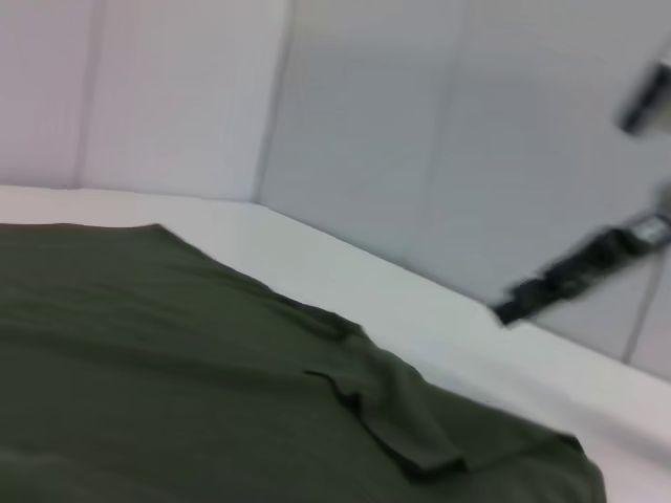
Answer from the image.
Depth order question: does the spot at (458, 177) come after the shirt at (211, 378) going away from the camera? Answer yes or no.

Yes.

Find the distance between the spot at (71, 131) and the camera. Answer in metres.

0.988 m.

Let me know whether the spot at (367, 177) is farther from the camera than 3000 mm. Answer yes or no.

No.

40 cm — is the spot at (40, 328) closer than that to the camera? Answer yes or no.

No.

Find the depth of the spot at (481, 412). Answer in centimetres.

55.5 cm.

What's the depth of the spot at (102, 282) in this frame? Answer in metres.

0.647 m.

